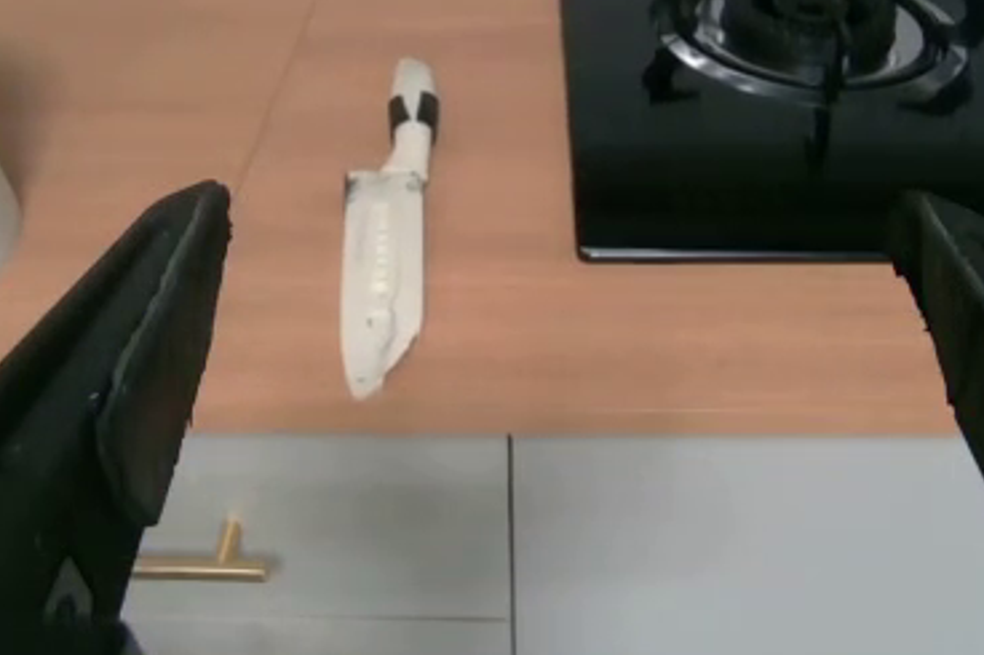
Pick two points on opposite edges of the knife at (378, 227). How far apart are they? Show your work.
Actual span ≈ 4.0 cm
Opposite edges: (343, 225), (423, 231)
Span in pixels = √((423 − 343)² + (231 − 225)²) = 80 px
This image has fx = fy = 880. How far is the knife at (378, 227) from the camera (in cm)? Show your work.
Depth = focal length × actual span / span in pixels = 880 × 4.0 / 80 = 44.0 cm
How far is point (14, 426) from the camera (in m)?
0.080
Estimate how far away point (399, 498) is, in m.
0.488
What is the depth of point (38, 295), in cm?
42.1
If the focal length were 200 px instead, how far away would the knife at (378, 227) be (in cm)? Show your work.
Depth = focal length × actual span / span in pixels = 200 × 4.0 / 80 = 10.0 cm
